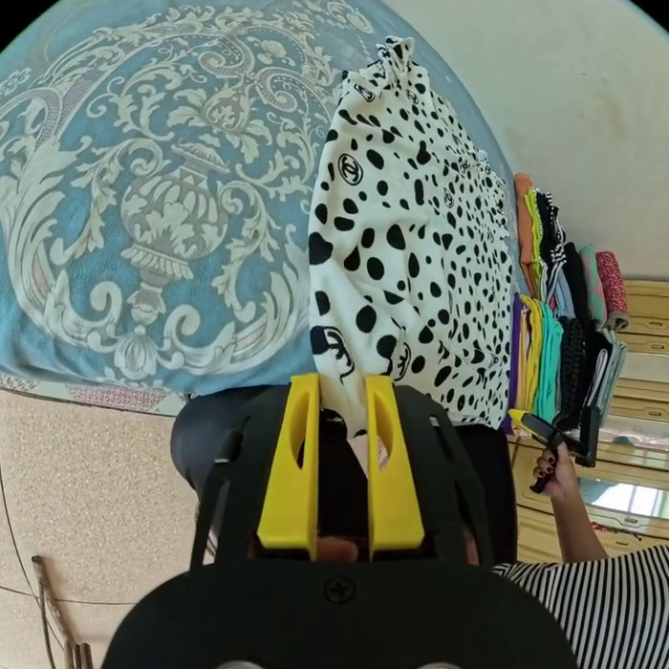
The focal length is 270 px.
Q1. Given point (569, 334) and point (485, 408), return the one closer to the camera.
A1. Pretty sure it's point (485, 408).

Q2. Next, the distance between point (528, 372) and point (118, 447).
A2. ~46.8 inches

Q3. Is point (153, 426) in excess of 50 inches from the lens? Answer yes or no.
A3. no

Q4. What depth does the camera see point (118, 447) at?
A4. Approximately 21.1 inches.

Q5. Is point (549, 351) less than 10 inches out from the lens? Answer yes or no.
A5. no

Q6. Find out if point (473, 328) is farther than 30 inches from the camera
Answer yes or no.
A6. no

